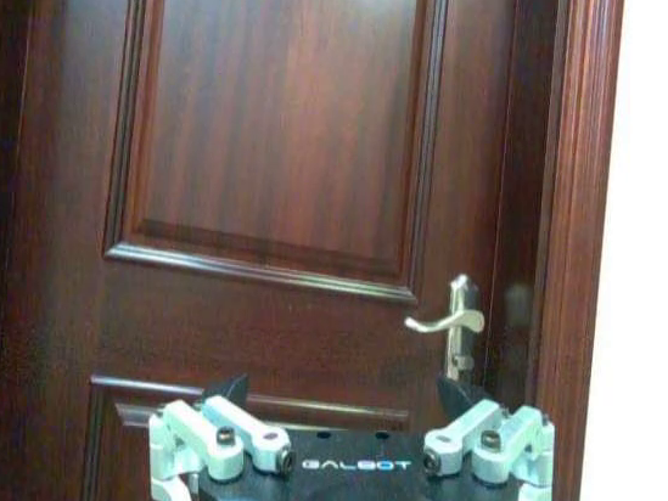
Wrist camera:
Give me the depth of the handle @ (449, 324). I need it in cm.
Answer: Looks like 55.7 centimetres.
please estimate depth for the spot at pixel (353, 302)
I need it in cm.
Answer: Approximately 57.6 centimetres.
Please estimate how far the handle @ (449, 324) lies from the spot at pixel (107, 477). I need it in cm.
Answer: roughly 49.3 centimetres
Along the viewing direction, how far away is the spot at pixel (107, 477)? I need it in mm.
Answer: Looks like 522 millimetres.
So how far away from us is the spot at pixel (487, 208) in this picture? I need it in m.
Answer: About 0.610 metres.
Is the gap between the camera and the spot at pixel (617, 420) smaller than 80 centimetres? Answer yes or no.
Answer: yes
